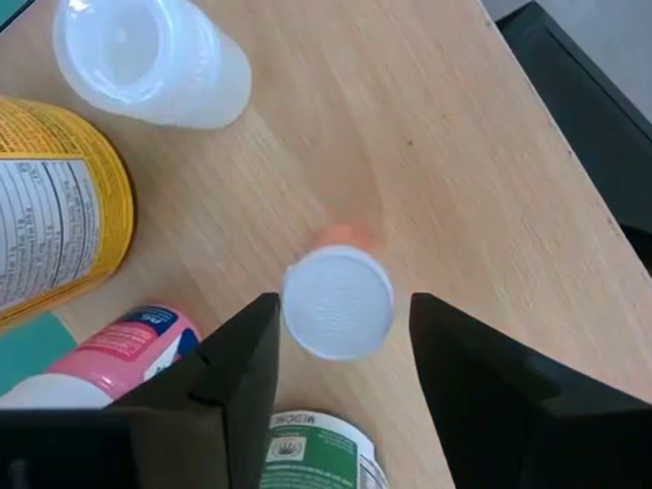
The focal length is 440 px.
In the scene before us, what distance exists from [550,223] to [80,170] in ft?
0.504

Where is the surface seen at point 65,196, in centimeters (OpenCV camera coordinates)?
(-7.6, -1.4, 12.7)

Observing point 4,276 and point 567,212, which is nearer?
point 4,276

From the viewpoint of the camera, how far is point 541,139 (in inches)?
5.77

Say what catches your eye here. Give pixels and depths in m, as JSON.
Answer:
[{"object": "white-capped orange bottle", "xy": [338, 302], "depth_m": 0.095}, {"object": "shelf", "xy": [507, 190], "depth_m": 0.150}]

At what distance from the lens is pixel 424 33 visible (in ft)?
0.469

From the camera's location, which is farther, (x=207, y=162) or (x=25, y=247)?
(x=207, y=162)

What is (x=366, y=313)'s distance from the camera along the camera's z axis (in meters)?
0.095

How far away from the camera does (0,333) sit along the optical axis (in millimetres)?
121

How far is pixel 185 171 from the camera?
0.157 m

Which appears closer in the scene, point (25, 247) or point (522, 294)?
point (25, 247)

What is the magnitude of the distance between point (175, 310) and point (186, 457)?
0.427 feet

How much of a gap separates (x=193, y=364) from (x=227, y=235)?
95 mm

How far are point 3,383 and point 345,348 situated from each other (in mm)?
186

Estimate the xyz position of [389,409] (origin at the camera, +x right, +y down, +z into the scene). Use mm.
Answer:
(24, 64, 172)

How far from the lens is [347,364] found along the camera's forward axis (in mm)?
172

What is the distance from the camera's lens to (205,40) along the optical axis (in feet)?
0.354

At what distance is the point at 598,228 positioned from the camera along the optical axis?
15.2cm
